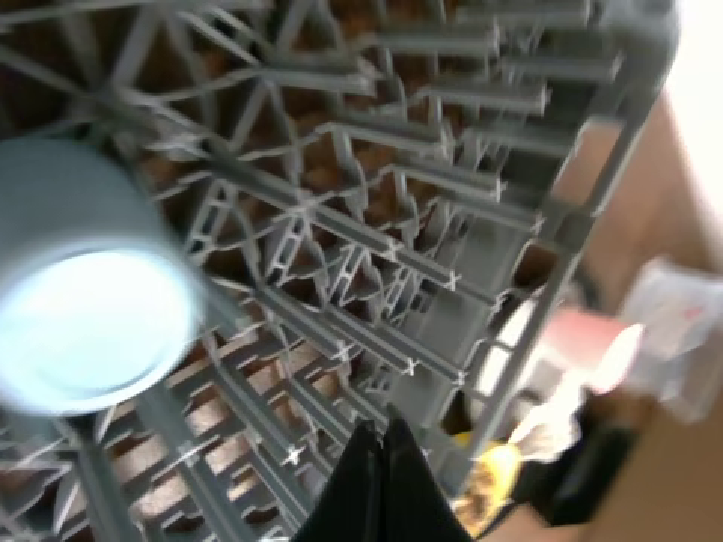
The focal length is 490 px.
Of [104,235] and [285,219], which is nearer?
[104,235]

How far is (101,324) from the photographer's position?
0.137 meters

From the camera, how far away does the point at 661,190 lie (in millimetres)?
650

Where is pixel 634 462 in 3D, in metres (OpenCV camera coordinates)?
(0.620, 0.436, 1.070)

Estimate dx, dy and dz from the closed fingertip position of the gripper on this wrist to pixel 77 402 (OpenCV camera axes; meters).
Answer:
(-0.084, 0.003, 0.046)

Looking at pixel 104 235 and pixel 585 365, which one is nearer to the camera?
pixel 104 235

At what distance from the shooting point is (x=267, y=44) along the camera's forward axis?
235mm

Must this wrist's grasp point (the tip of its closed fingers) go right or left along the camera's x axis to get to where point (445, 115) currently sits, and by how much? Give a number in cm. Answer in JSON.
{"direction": "right", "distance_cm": 5.3}

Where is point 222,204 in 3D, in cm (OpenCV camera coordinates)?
(-6.9, -3.4, 24.9)

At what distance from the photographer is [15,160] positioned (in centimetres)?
16.7

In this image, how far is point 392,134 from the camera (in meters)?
0.241

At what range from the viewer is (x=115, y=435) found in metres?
0.255

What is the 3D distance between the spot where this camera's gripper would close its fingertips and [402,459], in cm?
2.2

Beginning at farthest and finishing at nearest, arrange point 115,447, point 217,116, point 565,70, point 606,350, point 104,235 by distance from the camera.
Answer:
point 606,350, point 565,70, point 115,447, point 217,116, point 104,235

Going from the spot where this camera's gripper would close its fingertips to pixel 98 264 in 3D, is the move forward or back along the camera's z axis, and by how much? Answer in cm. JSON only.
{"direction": "forward", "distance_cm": 3.6}

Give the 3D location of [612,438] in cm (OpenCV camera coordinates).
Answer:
(43.4, 29.1, 81.9)

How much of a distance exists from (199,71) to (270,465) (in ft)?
0.768

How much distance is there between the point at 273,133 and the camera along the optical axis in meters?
0.255

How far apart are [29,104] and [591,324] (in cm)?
49.0

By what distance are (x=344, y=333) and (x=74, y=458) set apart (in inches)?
6.04

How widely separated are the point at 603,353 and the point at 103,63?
46.6 cm

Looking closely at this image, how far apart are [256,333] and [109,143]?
0.437 ft

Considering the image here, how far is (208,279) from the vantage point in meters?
0.227

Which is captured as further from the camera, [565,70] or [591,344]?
[591,344]

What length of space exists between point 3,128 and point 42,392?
11.8 cm

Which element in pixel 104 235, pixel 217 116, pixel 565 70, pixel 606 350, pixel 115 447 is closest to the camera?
pixel 104 235

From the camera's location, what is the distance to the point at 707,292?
0.642 m
